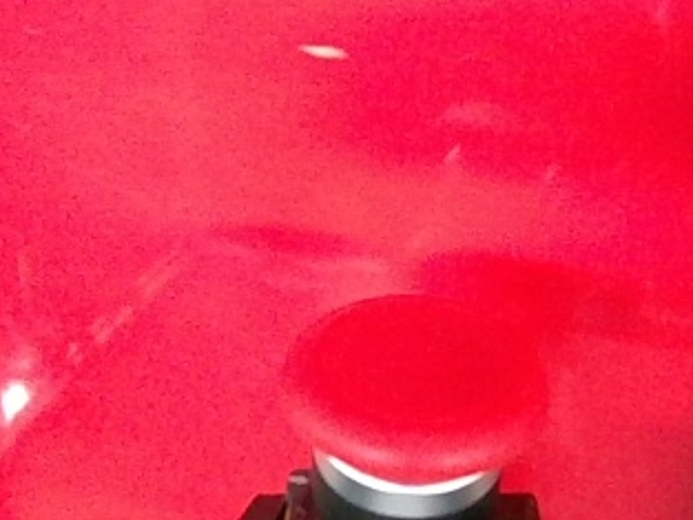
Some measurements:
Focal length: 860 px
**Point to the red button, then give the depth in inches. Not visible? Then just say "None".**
(415, 390), 5 inches

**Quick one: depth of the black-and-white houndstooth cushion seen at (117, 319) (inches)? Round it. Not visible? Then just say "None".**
None

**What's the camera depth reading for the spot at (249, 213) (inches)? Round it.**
8

